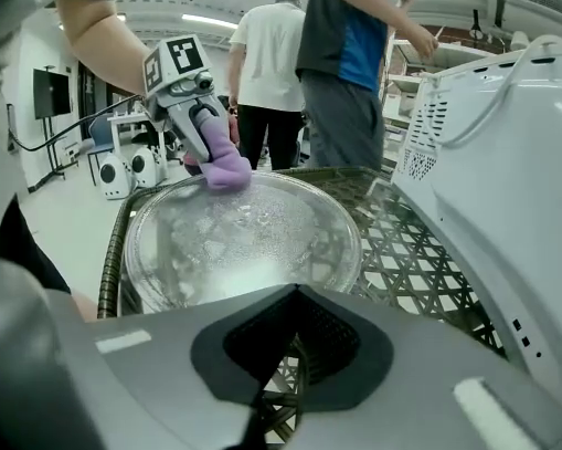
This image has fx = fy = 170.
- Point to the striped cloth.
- I can't spot any striped cloth.
- distance from camera to point <373, 273> in millimeters?
- It's roughly 165mm from the lens.
- Quick one: depth of point <306, 213> in millimeters?
- That's 230mm.
- Now find how far the plate at <241, 236> is from point <186, 285>. In millimeters, please.
- Somewhere around 78mm.
- Does the cloth at <222, 166> fall at a range of less than 100mm from the camera?
- Nope.
